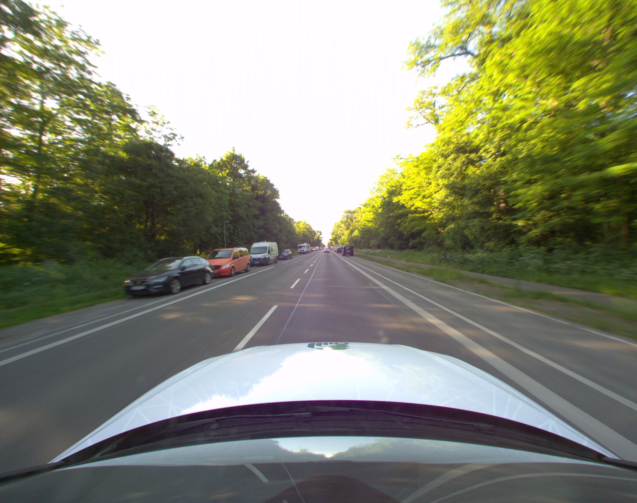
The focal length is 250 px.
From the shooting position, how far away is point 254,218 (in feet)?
158

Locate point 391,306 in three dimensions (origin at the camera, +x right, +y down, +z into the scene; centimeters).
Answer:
(188, 138, 646)

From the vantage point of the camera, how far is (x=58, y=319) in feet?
22.8

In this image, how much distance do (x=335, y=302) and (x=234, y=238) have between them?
33711 millimetres

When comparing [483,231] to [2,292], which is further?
[483,231]

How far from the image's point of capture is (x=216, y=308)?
6890 mm

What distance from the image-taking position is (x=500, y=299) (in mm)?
7210

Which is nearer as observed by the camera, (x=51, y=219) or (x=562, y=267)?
(x=562, y=267)

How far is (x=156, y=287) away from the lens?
9521mm

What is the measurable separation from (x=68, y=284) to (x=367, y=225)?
1992 inches

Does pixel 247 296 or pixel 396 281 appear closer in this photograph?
pixel 247 296

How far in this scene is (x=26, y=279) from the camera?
11.2m

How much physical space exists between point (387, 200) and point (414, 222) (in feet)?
24.4

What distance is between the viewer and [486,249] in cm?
1635

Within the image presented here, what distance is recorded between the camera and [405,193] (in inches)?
1054

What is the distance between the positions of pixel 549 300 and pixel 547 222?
8.08 m

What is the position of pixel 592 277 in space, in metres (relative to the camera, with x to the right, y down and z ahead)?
(9.88, 0.93, 8.89)

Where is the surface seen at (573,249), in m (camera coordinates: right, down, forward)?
(12.26, -0.08, 11.84)

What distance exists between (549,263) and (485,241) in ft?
20.7

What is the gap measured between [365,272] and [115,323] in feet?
39.7

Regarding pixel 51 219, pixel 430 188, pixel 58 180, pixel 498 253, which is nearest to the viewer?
pixel 498 253

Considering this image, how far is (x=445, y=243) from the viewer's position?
21.5 metres

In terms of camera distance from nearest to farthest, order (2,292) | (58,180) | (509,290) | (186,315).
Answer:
(186,315) < (509,290) < (2,292) < (58,180)
